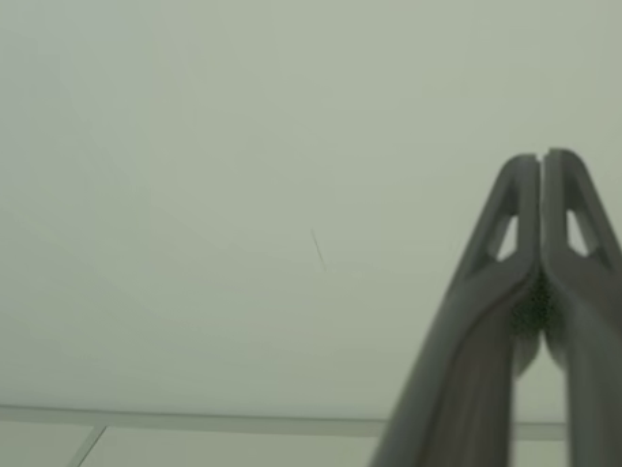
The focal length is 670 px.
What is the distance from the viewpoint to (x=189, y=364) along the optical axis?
1.029m

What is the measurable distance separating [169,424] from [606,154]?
2.393ft

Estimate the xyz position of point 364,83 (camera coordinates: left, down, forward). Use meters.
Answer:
(-0.059, -0.168, 0.765)

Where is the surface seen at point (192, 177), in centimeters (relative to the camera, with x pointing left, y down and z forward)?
(13.4, -6.8, 87.9)

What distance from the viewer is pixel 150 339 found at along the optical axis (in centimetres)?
102.2

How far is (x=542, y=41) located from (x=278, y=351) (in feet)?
1.818

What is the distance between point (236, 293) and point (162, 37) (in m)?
0.336

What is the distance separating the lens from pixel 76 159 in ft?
2.964

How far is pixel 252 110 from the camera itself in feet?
2.678

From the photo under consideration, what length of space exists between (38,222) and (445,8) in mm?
578

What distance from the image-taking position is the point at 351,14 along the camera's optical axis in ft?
2.395

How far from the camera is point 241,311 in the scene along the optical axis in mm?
966

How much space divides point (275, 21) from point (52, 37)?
0.810 feet

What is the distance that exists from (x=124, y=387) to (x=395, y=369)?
1.276 ft

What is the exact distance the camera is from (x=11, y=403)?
1.100m

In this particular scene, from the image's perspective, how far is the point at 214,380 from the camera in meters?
1.036

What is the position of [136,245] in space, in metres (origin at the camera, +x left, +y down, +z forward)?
(0.209, 0.014, 0.948)

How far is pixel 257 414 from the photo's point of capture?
1.052m
